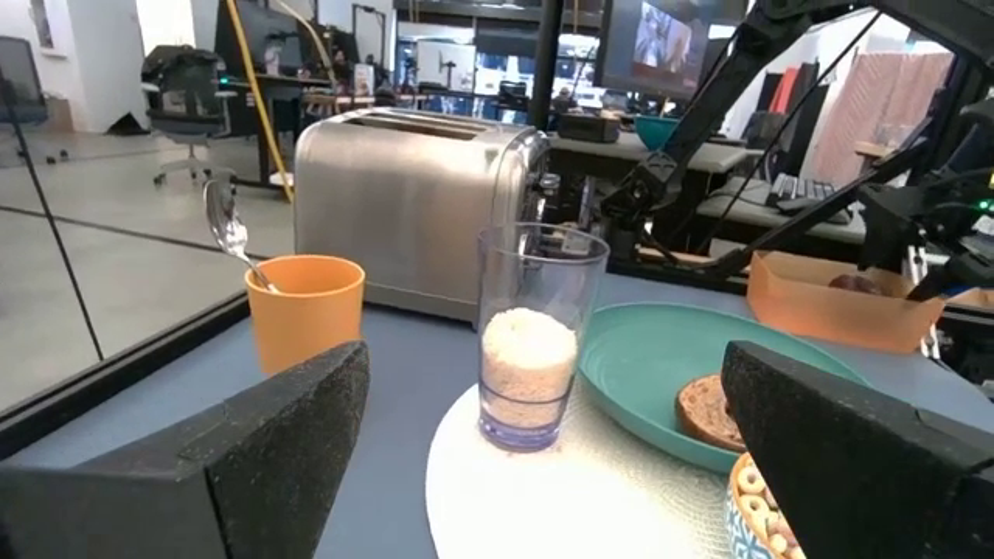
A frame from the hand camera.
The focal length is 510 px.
Q1. As a diptych made by cutting this image in two, which panel omits the orange cup, right or left?
A1. right

Q2. From the wrist camera's view, on which side of the gripper, right or left, could another object sit while sharing the orange cup's side?
A2. left

